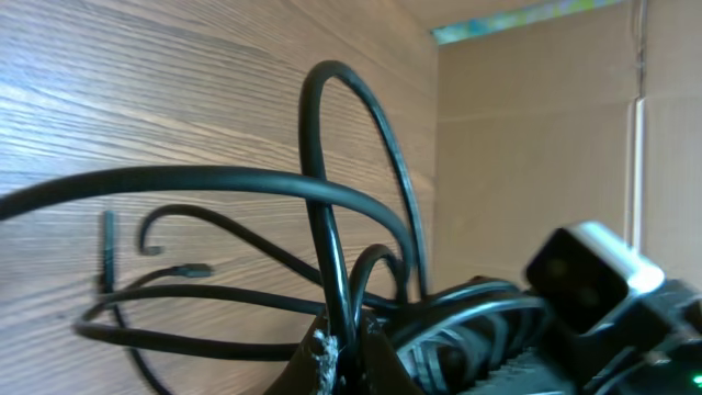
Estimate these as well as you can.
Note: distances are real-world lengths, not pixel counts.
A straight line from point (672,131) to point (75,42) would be ninety-five centimetres long.
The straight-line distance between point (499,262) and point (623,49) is fifty-three centimetres.
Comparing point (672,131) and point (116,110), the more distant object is point (672,131).
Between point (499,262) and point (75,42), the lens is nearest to point (75,42).
